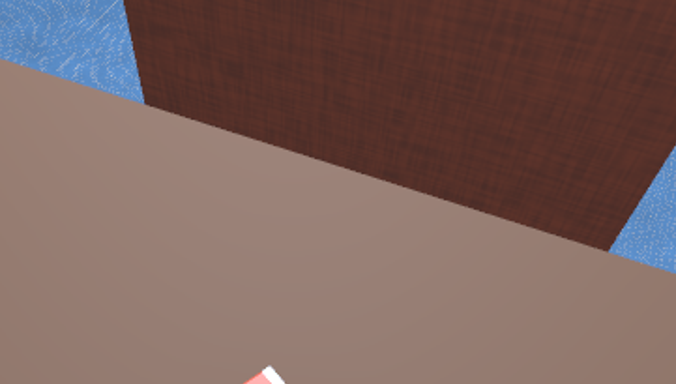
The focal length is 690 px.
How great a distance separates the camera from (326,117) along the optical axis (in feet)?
2.550

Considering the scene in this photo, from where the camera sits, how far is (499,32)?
0.634 meters

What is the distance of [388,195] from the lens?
32.2cm

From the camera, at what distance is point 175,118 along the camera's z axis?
13.71 inches
